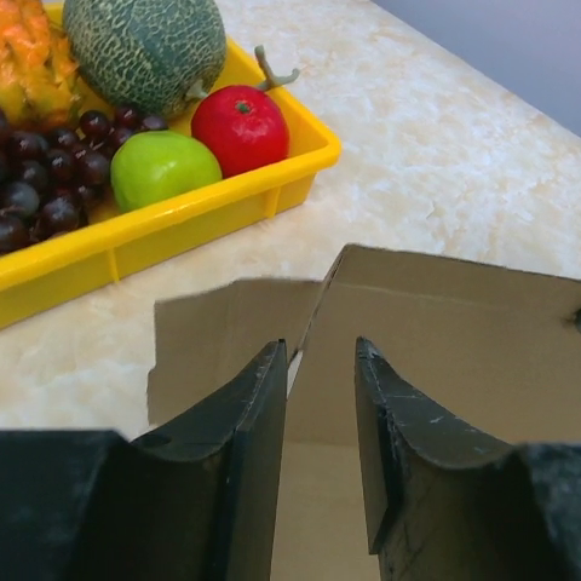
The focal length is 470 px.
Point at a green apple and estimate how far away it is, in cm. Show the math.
Pixel: (157, 166)
Opposite edges: (111, 180), (207, 148)
Span in pixels = sqrt((207 - 111)**2 + (180 - 148)**2) = 101 px
Physical span ~ 6.5 cm
Distance = focal length * physical span / span in pixels = 470 * 6.5 / 101 = 30.2 cm
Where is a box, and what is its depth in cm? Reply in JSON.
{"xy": [481, 335], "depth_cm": 19.5}
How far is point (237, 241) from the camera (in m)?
0.361
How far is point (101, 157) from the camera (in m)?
0.303
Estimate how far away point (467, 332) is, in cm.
19.3
